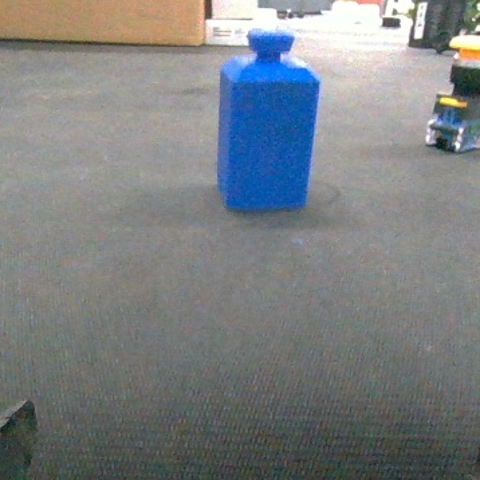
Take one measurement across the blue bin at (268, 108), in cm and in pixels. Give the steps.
True span ≈ 9.0 cm
Edge pixels: (265, 209), (271, 31)
Apparent span = √((271 − 265)² + (209 − 31)²) = 178 px
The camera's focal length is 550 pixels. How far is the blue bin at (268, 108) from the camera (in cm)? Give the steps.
Distance from the camera = focal length × true span ÷ apparent span = 550 × 9.0 ÷ 178 = 27.8 cm
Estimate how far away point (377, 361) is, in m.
0.196
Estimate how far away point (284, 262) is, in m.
0.255
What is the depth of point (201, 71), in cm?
76.3
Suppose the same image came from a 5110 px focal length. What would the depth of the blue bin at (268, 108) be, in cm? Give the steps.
Distance from the camera = focal length × true span ÷ apparent span = 5110 × 9.0 ÷ 178 = 258.4 cm
